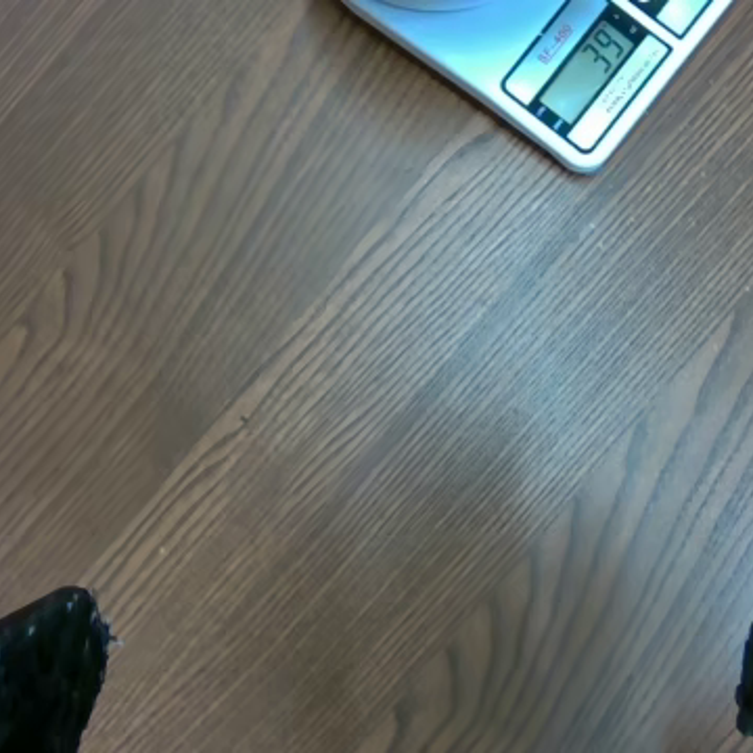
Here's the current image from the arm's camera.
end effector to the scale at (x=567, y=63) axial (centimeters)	29.2
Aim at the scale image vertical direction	up
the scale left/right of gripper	right
